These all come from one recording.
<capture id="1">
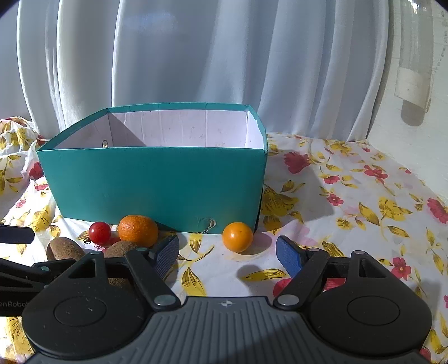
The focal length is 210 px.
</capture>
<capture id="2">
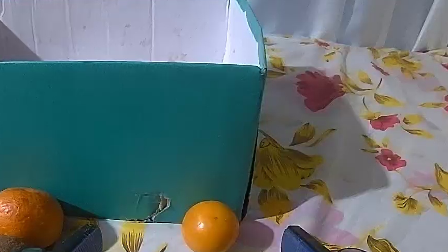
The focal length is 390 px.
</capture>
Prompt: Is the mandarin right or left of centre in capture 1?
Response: left

